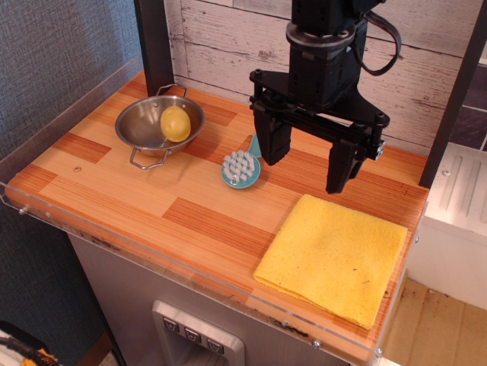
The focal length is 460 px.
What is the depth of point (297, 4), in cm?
25.9
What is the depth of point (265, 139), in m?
0.336
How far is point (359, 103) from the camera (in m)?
0.293
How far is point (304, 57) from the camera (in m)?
0.276
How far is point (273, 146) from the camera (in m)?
0.341
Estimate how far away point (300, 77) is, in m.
0.286
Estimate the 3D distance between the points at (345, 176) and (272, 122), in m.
0.064
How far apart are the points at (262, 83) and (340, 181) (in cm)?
8.5
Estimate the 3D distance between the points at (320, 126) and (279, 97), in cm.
3.9
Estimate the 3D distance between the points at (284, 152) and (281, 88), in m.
0.064
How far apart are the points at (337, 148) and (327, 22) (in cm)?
7.9
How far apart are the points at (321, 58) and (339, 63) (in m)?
0.016
